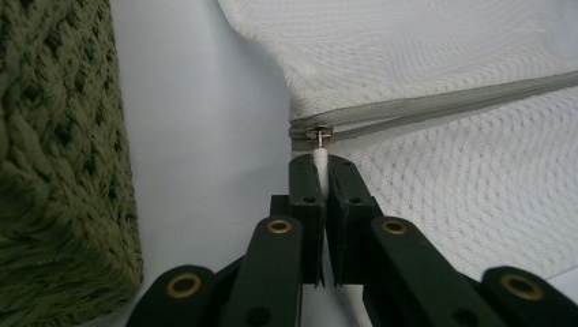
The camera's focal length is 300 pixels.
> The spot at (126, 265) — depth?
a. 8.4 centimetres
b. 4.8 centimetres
a.
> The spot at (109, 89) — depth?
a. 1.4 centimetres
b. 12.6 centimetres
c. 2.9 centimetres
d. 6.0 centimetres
b.
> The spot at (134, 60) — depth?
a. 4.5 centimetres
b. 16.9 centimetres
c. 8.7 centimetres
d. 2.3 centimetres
b.
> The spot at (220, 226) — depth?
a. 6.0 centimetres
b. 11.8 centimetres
b.
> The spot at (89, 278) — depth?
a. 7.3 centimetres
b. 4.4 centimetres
a.
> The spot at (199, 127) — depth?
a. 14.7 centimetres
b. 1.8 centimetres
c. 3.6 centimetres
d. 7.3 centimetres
a.
